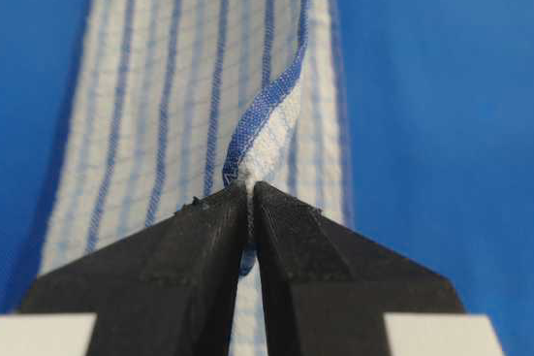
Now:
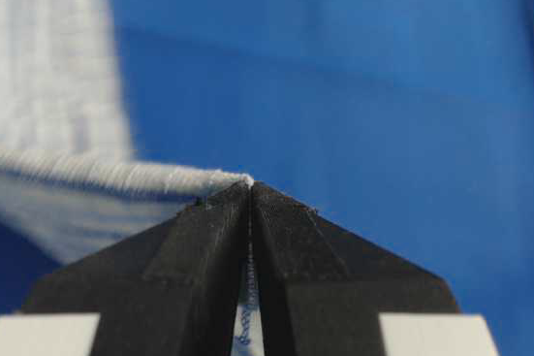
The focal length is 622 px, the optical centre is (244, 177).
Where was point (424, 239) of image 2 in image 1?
[516, 95]
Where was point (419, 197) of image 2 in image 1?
[506, 60]
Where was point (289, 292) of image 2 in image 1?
on the gripper
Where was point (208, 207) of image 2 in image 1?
on the gripper
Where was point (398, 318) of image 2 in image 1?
on the gripper
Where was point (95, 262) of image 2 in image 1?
on the gripper
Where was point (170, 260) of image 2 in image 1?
on the gripper
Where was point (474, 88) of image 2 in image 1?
out of view
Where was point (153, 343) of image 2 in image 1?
on the gripper
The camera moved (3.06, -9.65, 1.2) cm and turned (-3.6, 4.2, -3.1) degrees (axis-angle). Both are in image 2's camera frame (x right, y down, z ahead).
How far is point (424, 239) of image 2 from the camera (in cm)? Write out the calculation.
Same point in image 1: (516, 95)
Lens distortion: small
With the camera's turn undone = (516, 95) rotated by (3.6, -4.2, 3.1) degrees = (470, 71)
Parallax in y = 71 − 239 = -168 px
Pixels from centre = 71 − 177 = -106 px
Depth = (focal length × move down − pixels from centre × move ahead) ÷ parallax = (622 × (-9.65) − (-106) × 1.2) ÷ (-168) = (-6002.3 − (-127.2)) ÷ (-168) = -5875.1 ÷ (-168) = 35.0 cm
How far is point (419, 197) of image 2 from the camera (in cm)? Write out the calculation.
Same point in image 1: (506, 60)
Lens distortion: small
With the camera's turn undone = (506, 60) rotated by (3.6, -4.2, 3.1) degrees = (464, 36)
Parallax in y = 36 − 197 = -161 px
Pixels from centre = 36 − 177 = -141 px
Depth = (focal length × move down − pixels from centre × move ahead) ÷ parallax = (622 × (-9.65) − (-141) × 1.2) ÷ (-161) = (-6002.3 − (-169.2)) ÷ (-161) = -5833.1 ÷ (-161) = 36.2 cm
